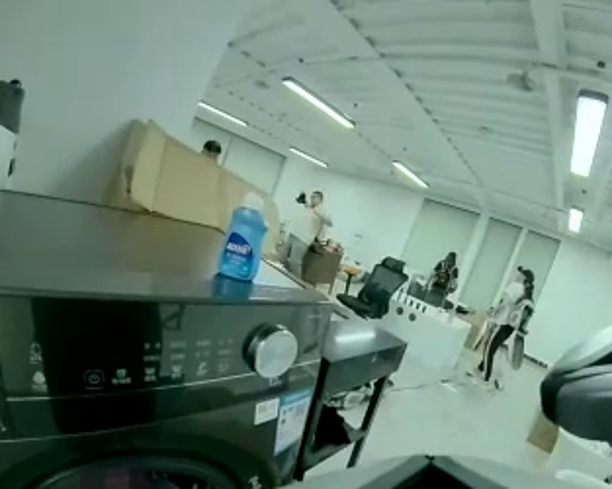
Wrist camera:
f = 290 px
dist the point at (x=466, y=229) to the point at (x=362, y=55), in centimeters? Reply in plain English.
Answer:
In the real scene, the point at (x=466, y=229) and the point at (x=362, y=55) are separated by 279.3 cm, point to point.
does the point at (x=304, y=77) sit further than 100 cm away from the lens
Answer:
Yes.
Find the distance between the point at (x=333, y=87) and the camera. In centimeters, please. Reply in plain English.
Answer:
Relative to the camera, the point at (x=333, y=87) sits at a depth of 336.8 cm.
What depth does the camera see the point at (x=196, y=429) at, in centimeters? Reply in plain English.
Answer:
The distance between the lens and the point at (x=196, y=429) is 31.1 cm.
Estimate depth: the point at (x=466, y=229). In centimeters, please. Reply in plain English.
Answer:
From the lens, the point at (x=466, y=229) is about 397.9 cm away.
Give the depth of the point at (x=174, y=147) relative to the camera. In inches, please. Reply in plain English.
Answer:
The point at (x=174, y=147) appears at a camera distance of 33.5 in.
